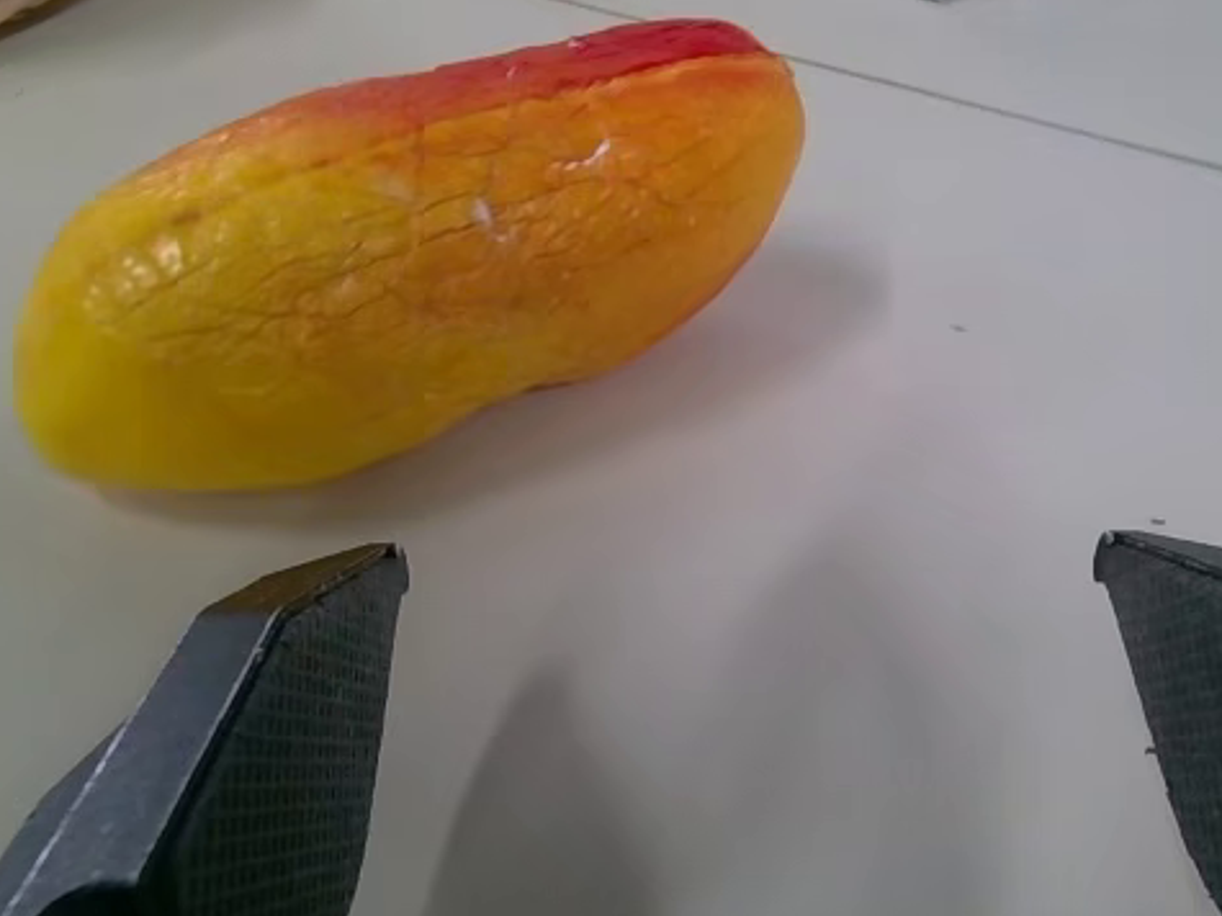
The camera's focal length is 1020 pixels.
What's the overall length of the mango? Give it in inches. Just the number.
4.3
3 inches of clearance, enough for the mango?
yep
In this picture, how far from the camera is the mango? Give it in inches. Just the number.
4.6
